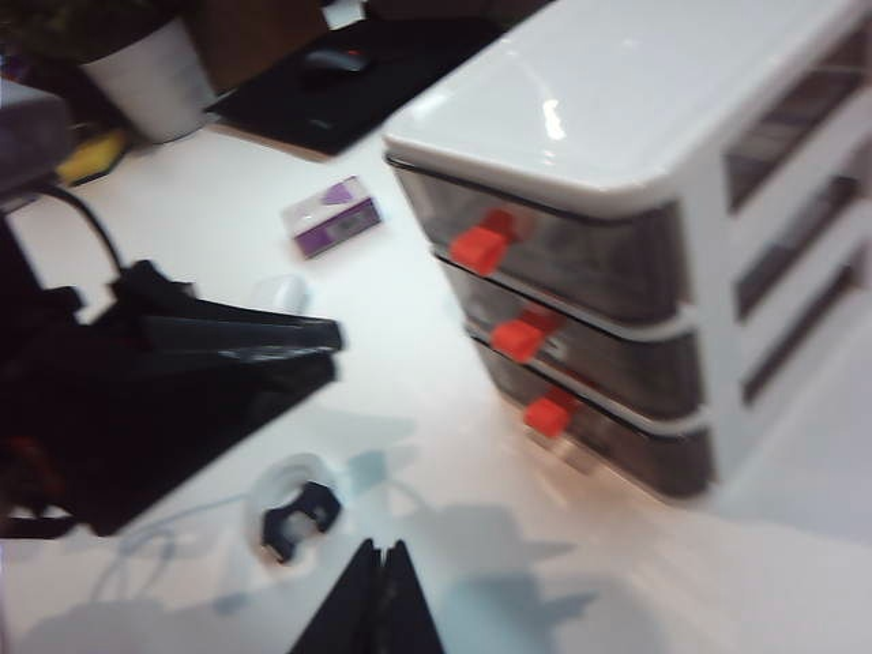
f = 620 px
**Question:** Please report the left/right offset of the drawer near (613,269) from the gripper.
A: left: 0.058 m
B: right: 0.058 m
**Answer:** B

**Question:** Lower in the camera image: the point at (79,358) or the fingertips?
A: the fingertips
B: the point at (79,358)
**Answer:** A

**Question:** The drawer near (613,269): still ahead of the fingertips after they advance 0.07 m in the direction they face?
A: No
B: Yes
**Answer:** B

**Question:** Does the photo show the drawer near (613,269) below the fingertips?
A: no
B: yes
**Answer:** A

